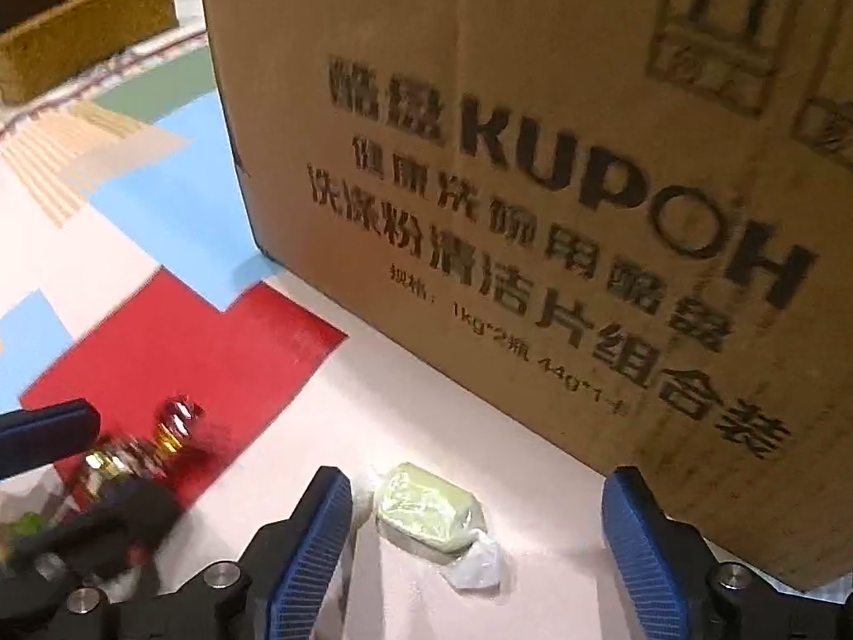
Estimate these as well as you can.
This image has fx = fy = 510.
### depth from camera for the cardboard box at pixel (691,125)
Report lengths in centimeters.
Roughly 6.2 cm.

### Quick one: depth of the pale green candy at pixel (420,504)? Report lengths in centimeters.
Roughly 12.4 cm.

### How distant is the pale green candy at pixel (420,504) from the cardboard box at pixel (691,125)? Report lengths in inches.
Roughly 4.1 in.

